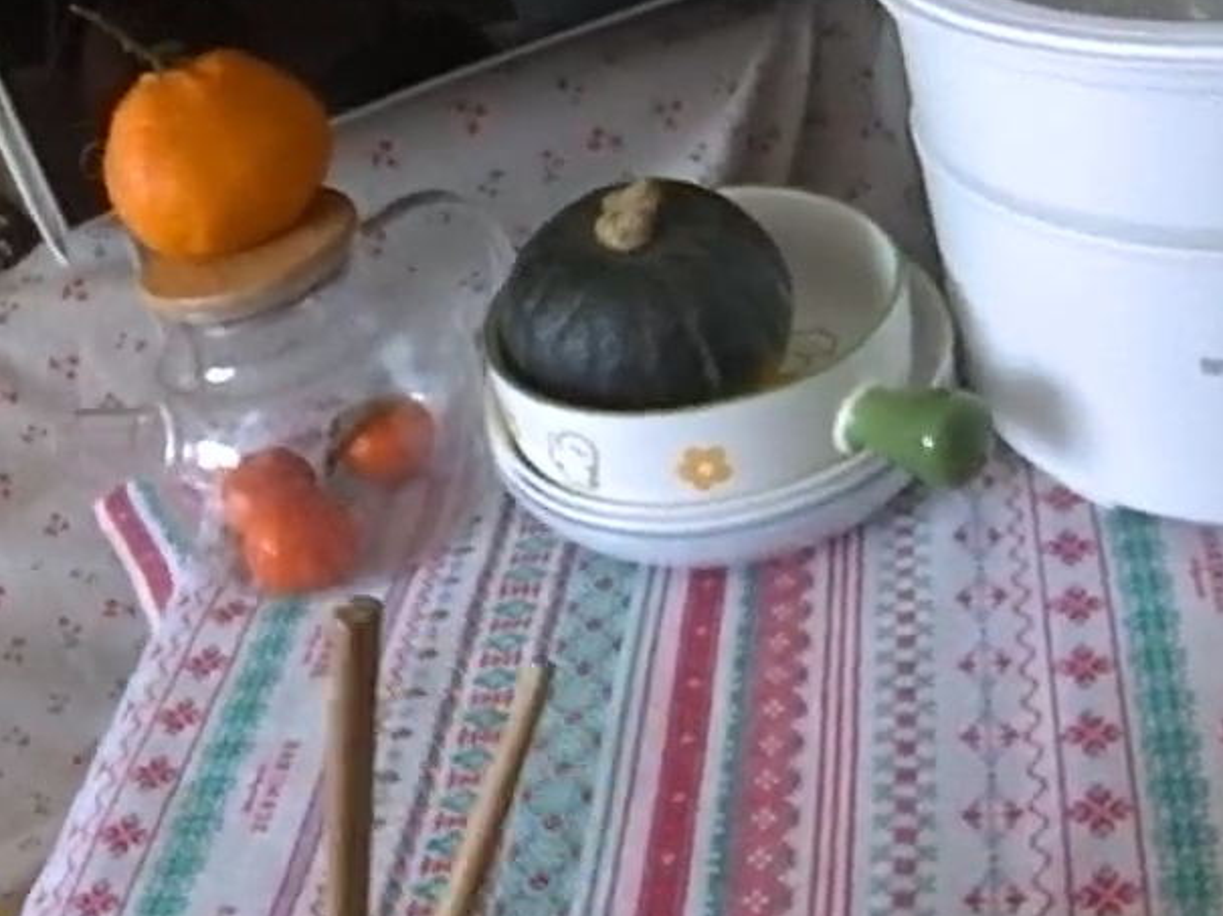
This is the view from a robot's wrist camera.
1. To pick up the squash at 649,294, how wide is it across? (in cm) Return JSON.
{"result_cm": 10.1}
